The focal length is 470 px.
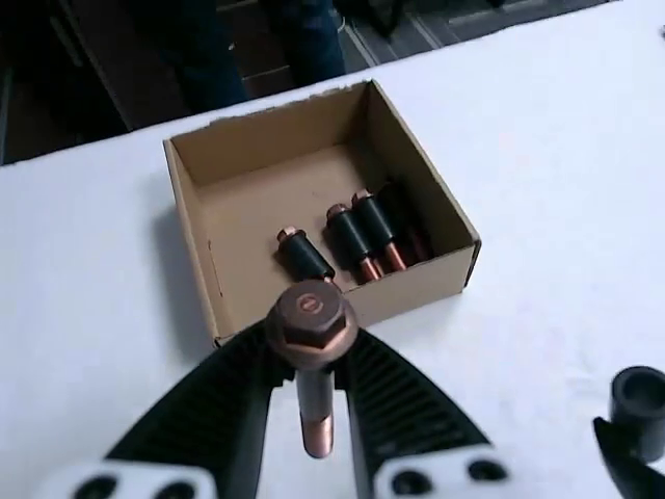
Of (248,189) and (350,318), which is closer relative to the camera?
(350,318)

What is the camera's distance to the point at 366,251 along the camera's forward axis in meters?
0.298

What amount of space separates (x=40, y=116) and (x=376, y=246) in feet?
4.214

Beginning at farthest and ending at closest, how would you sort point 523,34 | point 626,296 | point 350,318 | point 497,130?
point 523,34
point 497,130
point 626,296
point 350,318

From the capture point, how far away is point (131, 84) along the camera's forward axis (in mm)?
1044

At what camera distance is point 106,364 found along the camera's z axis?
11.17 inches

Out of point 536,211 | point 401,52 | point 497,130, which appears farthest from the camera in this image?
point 401,52

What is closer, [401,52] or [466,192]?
[466,192]

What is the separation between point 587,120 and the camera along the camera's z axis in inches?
14.63

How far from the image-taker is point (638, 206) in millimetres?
323

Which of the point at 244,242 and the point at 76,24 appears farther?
the point at 76,24

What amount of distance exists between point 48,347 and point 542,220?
331mm

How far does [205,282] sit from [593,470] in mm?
222

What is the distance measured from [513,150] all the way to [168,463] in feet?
1.128

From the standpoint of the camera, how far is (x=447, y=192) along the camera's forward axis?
0.898 ft

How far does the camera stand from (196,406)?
0.094 metres

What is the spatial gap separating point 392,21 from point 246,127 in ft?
5.700

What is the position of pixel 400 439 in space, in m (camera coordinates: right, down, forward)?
(0.013, 0.035, 0.087)

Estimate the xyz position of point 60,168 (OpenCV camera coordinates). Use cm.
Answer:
(-21.8, -6.5, 38.0)

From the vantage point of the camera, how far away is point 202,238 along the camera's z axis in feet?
0.995

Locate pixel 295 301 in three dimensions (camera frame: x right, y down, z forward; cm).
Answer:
(-0.9, 1.3, 11.7)

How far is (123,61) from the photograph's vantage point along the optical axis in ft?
3.268

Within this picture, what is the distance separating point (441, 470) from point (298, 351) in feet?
0.152
